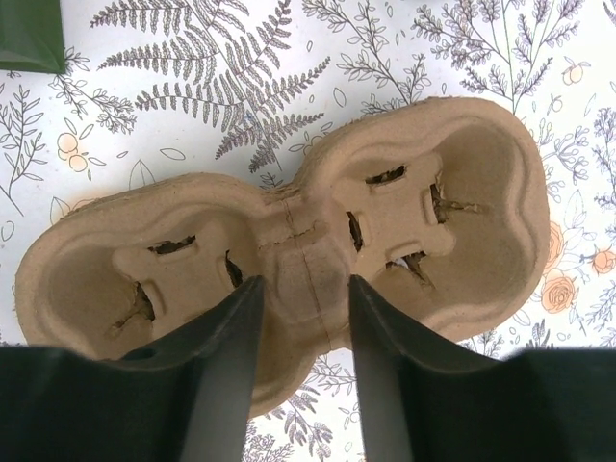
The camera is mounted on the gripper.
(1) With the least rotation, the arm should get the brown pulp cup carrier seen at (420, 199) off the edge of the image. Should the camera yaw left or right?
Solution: Left.
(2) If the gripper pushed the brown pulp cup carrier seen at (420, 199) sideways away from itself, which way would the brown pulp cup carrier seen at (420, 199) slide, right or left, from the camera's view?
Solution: Right.
